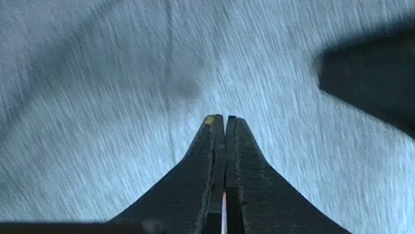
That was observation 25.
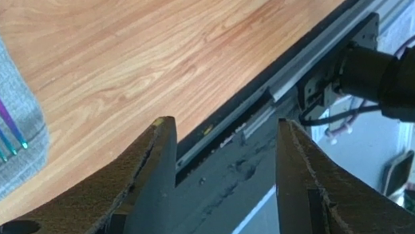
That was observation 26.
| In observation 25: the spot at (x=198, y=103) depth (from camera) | 15.3 centimeters. |
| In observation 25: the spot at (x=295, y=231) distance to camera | 7.7 centimeters. |
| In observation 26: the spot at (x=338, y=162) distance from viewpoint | 75.7 centimeters. |
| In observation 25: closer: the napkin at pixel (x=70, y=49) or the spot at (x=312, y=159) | The napkin at pixel (x=70, y=49). |
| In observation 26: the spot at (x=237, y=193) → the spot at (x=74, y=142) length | 23.1 centimeters. |
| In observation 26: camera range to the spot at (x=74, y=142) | 35.1 centimeters. |
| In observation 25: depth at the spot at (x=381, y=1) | 13.6 centimeters. |
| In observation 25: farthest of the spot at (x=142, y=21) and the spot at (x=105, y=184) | The spot at (x=105, y=184). |
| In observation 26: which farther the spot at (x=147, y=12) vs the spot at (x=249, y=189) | The spot at (x=249, y=189). |
